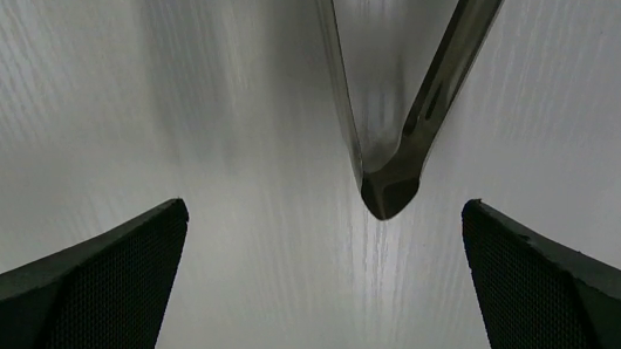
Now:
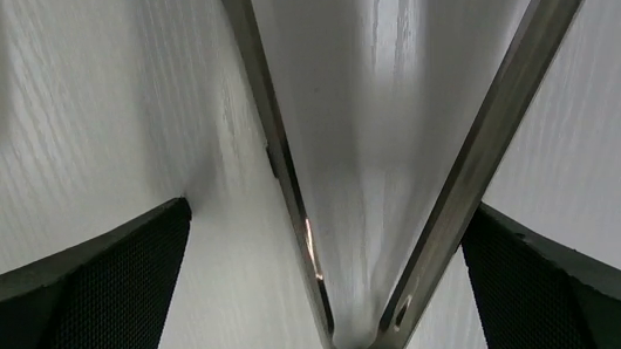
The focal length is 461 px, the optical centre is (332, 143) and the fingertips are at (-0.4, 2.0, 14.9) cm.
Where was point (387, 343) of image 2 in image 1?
[412, 147]
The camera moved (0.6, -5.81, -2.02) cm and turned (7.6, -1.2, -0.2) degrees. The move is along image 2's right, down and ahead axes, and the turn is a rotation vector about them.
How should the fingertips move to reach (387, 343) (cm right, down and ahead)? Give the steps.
In image 1: (412, 147)
Lens distortion: small
With the camera's turn undone = (412, 147) rotated by (-7.6, 1.2, 0.2) degrees = (423, 209)
Disparity in y = 209 − 343 = -134 px
Pixels from centre = 209 − 143 = 66 px
Depth = (focal length × move down − pixels from centre × move ahead) / disparity = (461 × (-5.81) − 66 × (-2.02)) / (-134) = (-2678.41 − (-133.32)) / (-134) = -2545.09 / (-134) = 19.0 cm
Right of the camera = (x − centre x) × depth / focal length = (387 − 332) × 19.0 / 461 = 2.3 cm
Down from the camera = (y − centre y) × depth / focal length = (343 − 143) × 19.0 / 461 = 8.2 cm
Offset = (right, down, depth) − fingertips = (2.3, 8.2, 19.0) − (-0.4, 2.0, 14.9) = (2.7, 6.2, 4.1) cm
Would closing now pinch that exact spot? no
